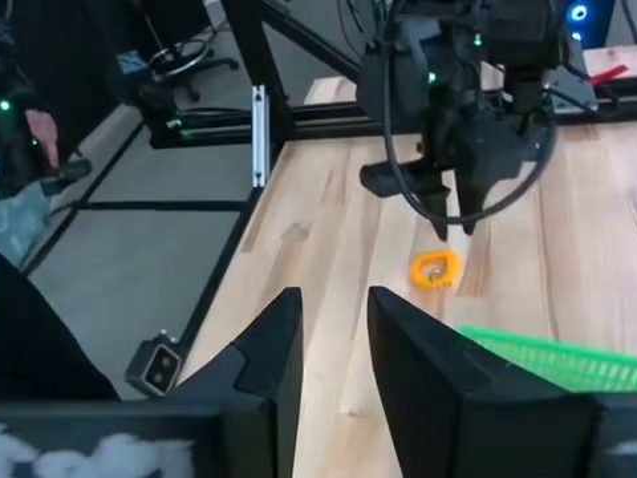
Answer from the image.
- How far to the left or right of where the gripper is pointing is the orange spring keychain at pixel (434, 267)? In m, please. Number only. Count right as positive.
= 0.136
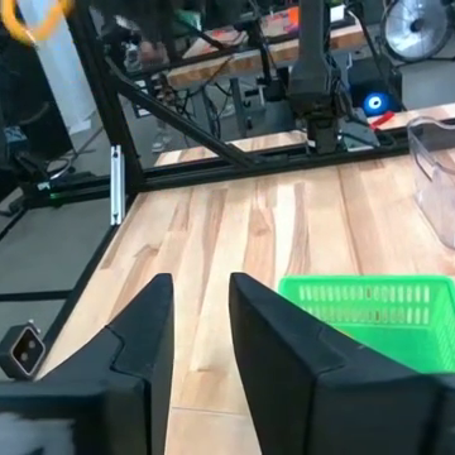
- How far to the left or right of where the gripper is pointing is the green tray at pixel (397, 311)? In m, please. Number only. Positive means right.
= 0.209
